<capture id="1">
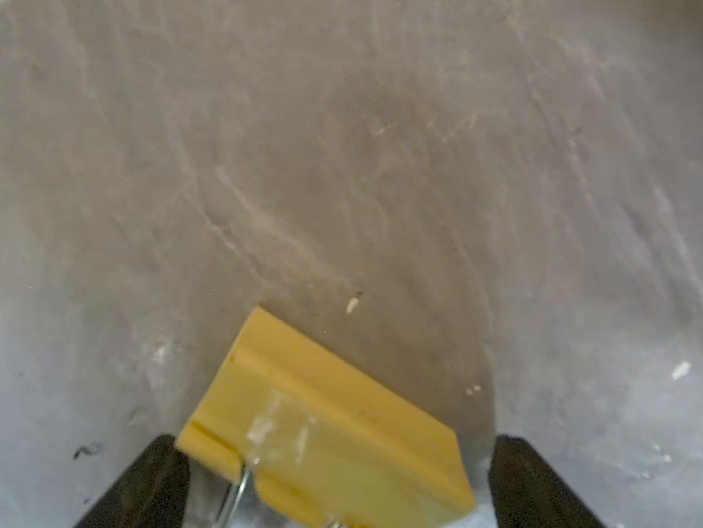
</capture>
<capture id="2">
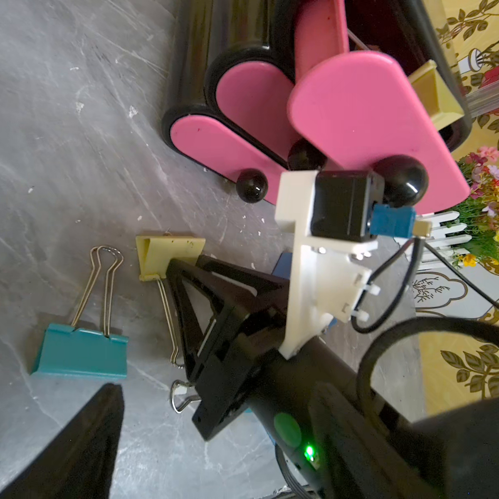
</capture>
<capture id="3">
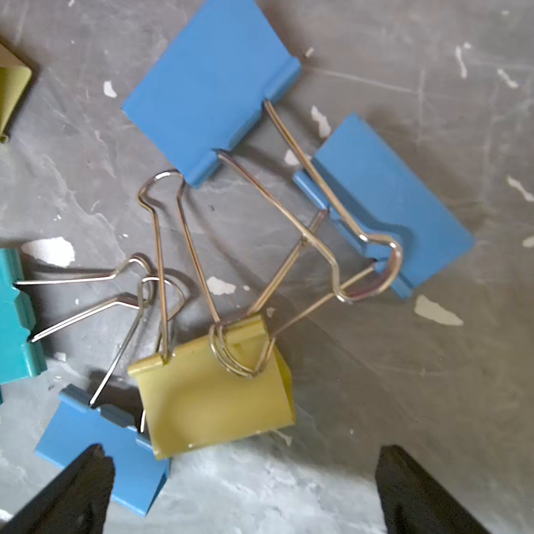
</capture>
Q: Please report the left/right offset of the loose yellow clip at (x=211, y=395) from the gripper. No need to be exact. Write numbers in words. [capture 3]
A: left: one centimetre
